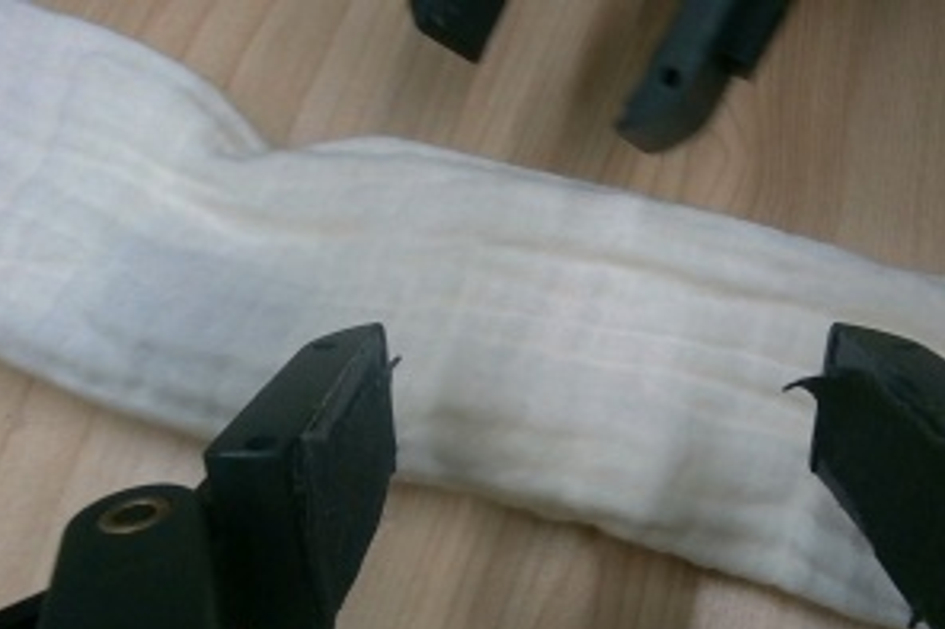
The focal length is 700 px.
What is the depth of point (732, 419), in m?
0.13
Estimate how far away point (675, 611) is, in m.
0.13
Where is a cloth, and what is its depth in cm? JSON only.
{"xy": [129, 247], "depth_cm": 13.5}
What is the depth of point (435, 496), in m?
0.13
